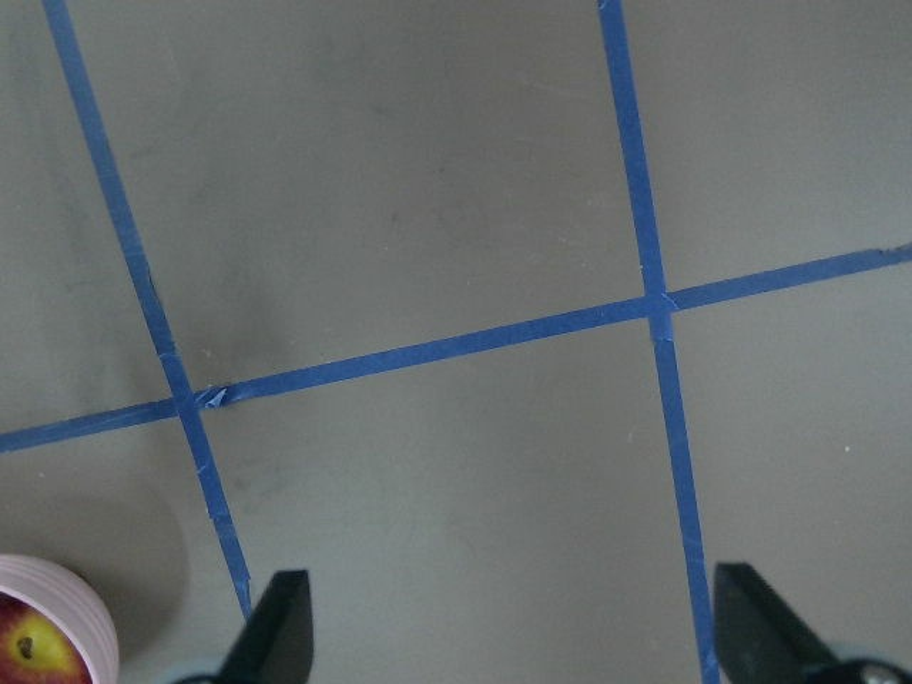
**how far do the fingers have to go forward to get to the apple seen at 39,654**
13.5 centimeters.

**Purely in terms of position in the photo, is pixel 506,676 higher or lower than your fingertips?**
Lower.

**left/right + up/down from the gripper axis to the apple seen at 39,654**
Left by 21.0 centimeters, down by 10.3 centimeters.

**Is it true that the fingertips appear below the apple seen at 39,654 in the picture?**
No.

